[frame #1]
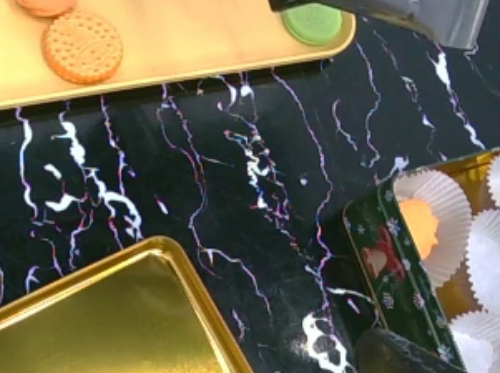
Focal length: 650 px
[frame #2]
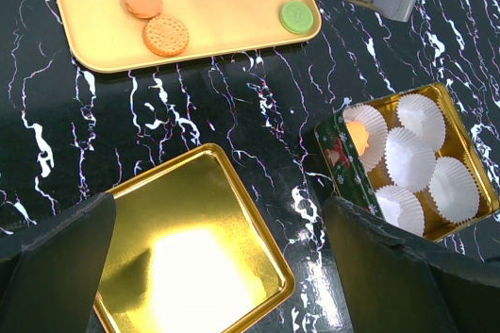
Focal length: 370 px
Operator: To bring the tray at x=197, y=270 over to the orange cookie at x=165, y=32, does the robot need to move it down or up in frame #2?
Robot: up
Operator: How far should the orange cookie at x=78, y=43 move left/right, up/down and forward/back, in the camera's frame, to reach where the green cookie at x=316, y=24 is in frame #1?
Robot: 16 cm right; 4 cm up; 7 cm forward
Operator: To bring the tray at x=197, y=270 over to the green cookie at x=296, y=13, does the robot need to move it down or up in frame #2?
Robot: up
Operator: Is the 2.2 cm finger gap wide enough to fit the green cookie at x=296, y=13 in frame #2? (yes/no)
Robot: no
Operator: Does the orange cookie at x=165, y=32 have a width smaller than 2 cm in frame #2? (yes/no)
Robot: no
